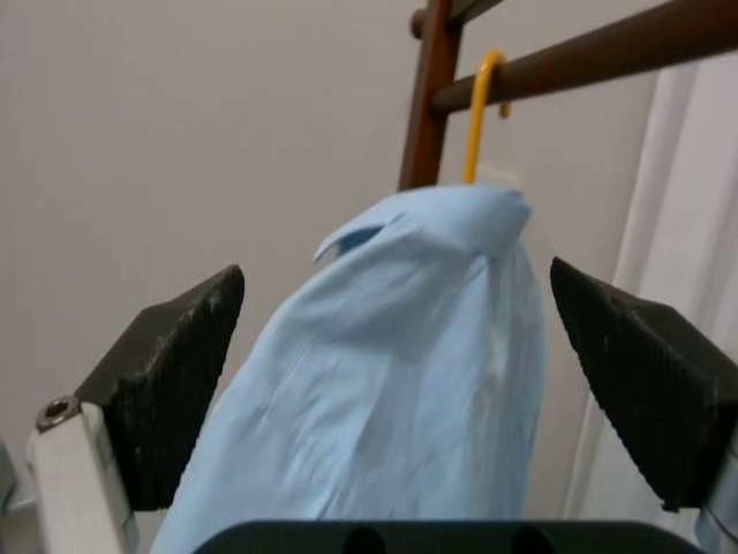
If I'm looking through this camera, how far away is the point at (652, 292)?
About 0.545 meters.
